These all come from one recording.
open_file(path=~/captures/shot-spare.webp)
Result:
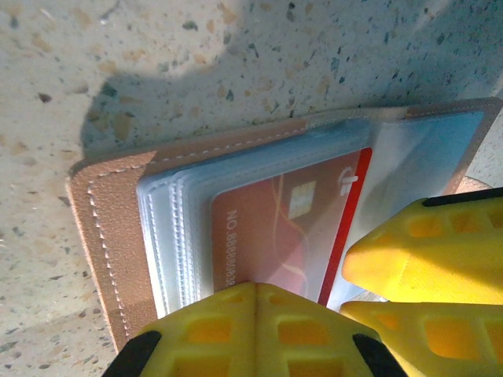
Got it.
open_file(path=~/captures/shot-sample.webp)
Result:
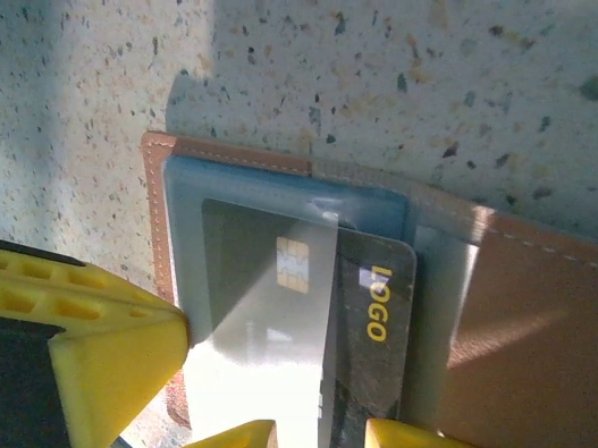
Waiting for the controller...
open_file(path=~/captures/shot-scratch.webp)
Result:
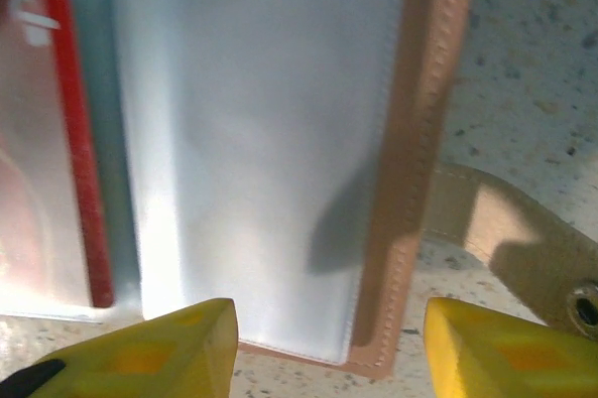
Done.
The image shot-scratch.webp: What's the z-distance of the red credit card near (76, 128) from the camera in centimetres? 9 centimetres.
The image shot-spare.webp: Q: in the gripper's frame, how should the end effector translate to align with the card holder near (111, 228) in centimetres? Adjust 3 centimetres to the left and 3 centimetres up.
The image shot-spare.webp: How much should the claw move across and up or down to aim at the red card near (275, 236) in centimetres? The move is 1 centimetre to the right and 2 centimetres up.
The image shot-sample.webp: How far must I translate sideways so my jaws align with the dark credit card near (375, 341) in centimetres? 1 centimetre to the right, approximately.
